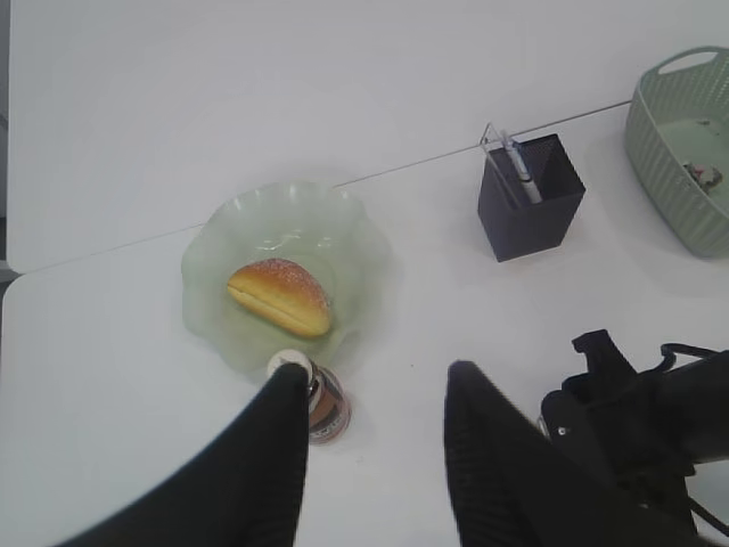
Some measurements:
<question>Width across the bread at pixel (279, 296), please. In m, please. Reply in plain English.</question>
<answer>Side to side, the width of the bread at pixel (279, 296) is about 0.062 m.</answer>
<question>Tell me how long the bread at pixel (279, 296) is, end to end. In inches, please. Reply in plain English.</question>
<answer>Along its longest axis, the bread at pixel (279, 296) measures 4.2 in.</answer>
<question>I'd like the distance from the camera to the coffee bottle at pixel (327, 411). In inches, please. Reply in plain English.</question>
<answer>In camera coordinates, the coffee bottle at pixel (327, 411) has a depth of 18.2 in.</answer>
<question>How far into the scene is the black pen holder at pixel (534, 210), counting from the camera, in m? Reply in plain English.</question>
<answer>The z-distance from the camera to the black pen holder at pixel (534, 210) is 0.523 m.</answer>
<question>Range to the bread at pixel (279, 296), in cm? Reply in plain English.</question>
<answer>Relative to the camera, the bread at pixel (279, 296) sits at a depth of 54.8 cm.</answer>
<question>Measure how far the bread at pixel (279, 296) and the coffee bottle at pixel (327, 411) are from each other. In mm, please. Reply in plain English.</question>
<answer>The direct distance between the bread at pixel (279, 296) and the coffee bottle at pixel (327, 411) works out to 134 mm.</answer>
